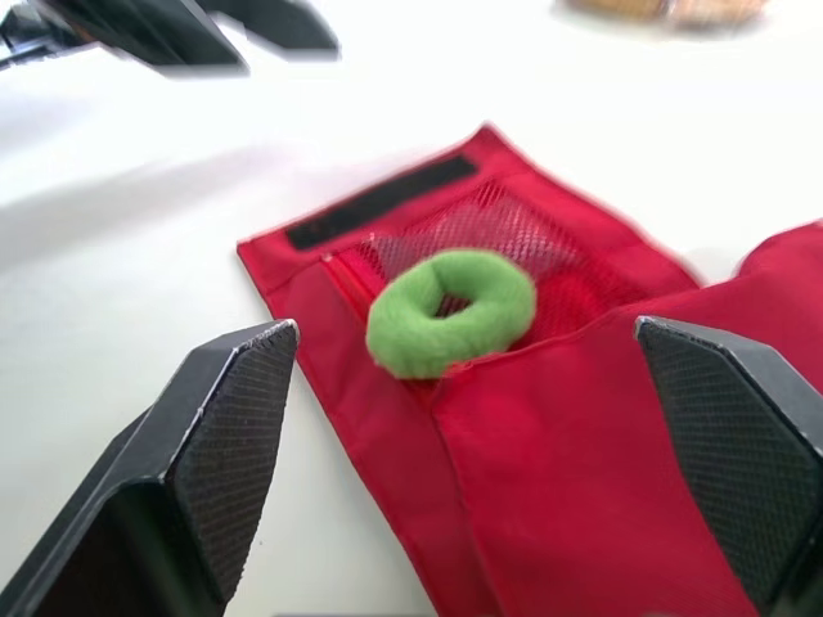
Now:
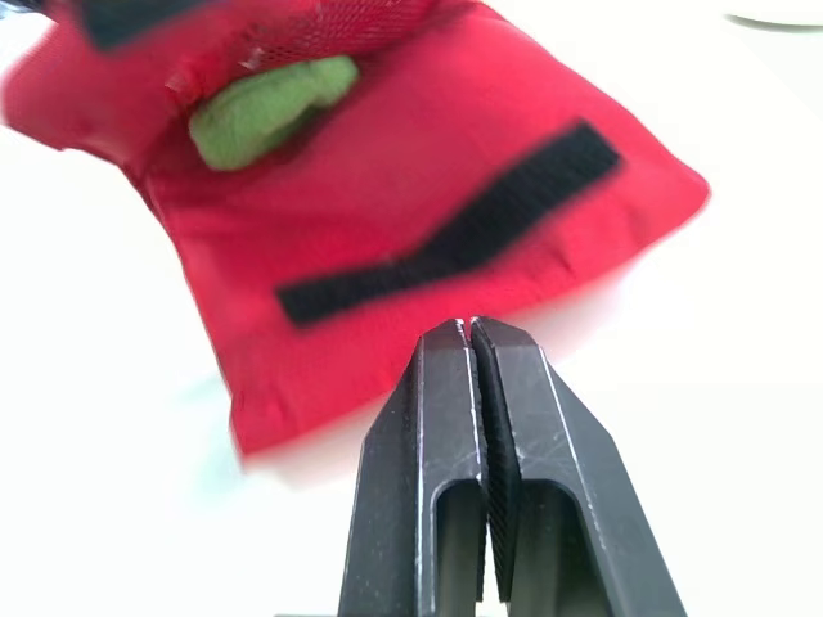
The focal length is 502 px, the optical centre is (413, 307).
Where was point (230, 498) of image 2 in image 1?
out of view
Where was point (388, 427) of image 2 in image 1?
on the gripper
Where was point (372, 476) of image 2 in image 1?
on the gripper
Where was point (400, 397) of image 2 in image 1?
on the gripper
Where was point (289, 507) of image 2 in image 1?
out of view
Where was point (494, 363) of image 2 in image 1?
on the gripper
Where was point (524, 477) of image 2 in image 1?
on the gripper
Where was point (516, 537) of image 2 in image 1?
on the gripper
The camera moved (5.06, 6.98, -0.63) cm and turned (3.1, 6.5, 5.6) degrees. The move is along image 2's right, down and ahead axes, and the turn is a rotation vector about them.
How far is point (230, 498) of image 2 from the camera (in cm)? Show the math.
In image 1: out of view, so can't triangulate
Depth by eye ≈ 14.6 cm
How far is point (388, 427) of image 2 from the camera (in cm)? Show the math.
In image 1: it moves with the camera, so can't triangulate
Depth by eye ≈ 6.8 cm
